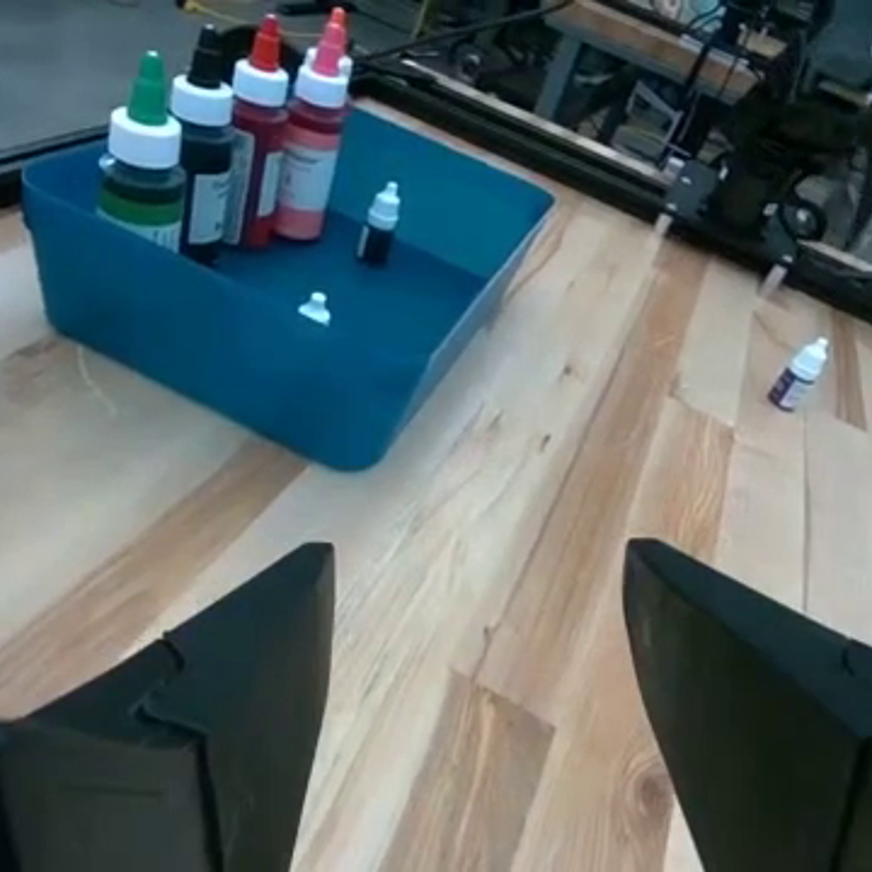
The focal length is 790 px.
**Question:** Compute the displacement from the fingertips to the smaller dark bottle located at (381, 224) in the end-effector frame. Round it.
**Answer:** Left by 0.03 m, up by 0.02 m and forward by 0.39 m

